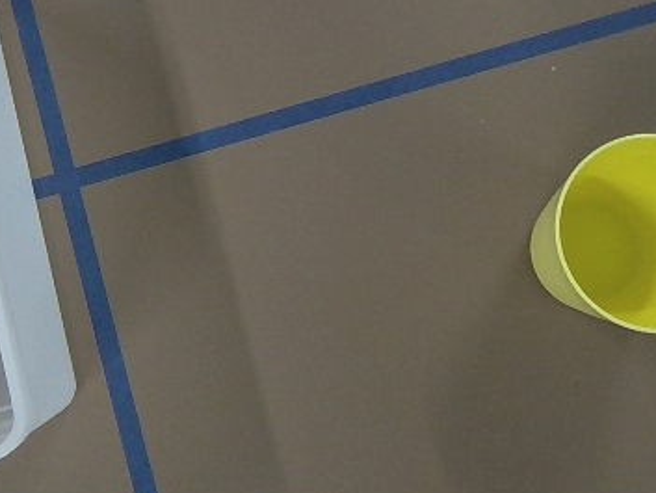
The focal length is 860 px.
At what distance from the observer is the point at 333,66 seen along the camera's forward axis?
42.2cm

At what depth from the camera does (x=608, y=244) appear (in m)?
0.41

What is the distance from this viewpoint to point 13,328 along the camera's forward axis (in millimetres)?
319

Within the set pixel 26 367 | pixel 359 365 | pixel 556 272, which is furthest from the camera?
pixel 359 365

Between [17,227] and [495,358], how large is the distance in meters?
0.22

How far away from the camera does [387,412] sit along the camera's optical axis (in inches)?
16.07

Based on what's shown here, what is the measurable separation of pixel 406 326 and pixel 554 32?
0.16 metres

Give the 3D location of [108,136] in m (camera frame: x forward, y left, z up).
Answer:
(0.417, 0.107, 0.053)

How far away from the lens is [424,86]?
1.384 ft

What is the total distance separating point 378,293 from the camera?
41.3cm

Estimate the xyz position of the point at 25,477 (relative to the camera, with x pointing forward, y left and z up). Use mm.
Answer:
(403, 140, -106)

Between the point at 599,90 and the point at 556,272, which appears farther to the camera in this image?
the point at 599,90

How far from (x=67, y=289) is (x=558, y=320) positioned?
0.765 ft

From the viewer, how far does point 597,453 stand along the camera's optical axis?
1.339 ft

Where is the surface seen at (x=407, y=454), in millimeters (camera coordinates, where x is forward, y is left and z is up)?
(407, -37, -96)

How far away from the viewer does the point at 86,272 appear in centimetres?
41.2

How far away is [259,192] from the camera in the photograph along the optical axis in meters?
0.42

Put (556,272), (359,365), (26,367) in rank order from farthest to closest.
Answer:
(359,365) > (556,272) > (26,367)

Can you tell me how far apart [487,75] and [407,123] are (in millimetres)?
46

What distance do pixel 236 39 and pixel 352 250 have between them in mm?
118

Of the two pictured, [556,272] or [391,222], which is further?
[391,222]

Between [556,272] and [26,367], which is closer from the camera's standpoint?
[26,367]

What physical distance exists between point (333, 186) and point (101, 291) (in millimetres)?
121
